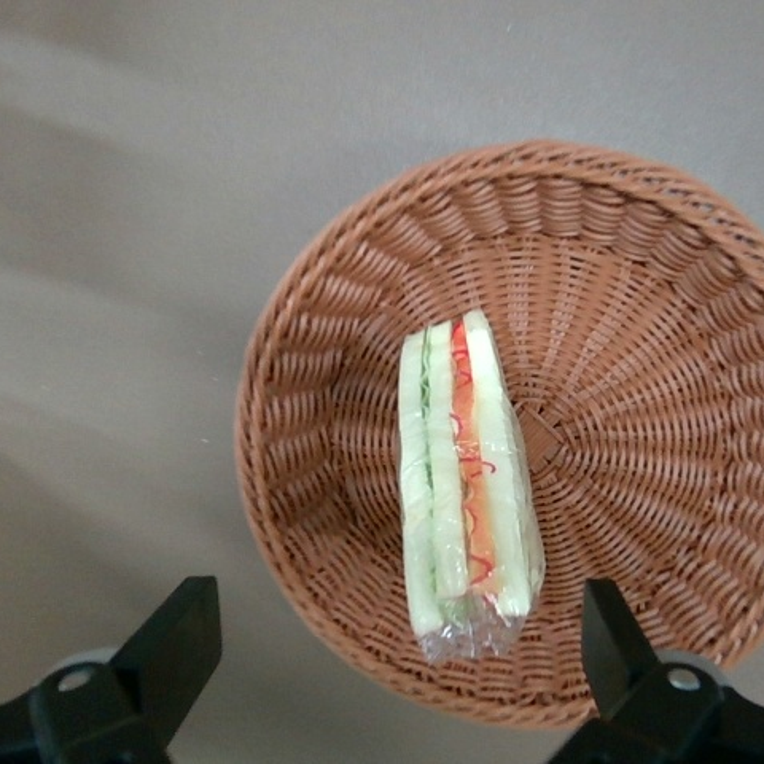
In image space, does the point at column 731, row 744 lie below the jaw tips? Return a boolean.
True
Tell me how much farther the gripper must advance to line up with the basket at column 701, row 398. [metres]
0.166 m
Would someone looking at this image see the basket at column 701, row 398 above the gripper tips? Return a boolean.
True
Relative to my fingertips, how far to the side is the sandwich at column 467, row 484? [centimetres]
1.9 cm to the right
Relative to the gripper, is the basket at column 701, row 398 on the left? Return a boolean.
False
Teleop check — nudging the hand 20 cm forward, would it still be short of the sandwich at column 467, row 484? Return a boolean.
False
